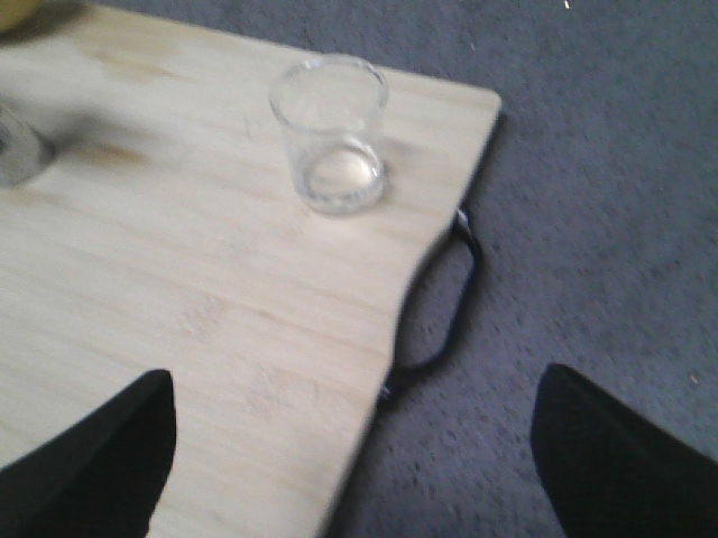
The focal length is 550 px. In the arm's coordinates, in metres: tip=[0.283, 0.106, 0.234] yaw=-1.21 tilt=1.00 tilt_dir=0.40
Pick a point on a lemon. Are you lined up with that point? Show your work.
Lemon: at (8, 21)
Where the gripper would land, going straight down: (386, 518)
Error right in the picture ≈ -0.217 m
Error up in the picture ≈ 0.280 m
Picture right, in the arm's axes = (cos(yaw), sin(yaw)) = (cos(-1.21), sin(-1.21)) = (0.353, -0.936)
Picture up, in the arm's axes = (-sin(yaw), cos(yaw)) = (0.936, 0.353)
Move = error right · picture right + error up · picture up = -0.217 · (0.353, -0.936) + 0.280 · (0.936, 0.353) = (0.185, 0.302) m
Goal = tip + move = (0.283, 0.106) + (0.185, 0.302) = (0.468, 0.408) m
Distance to move = √(0.185² + 0.302²) = 0.354 m
Lined up (within 0.02 m)? 0.354 ≥ 0.02, so no
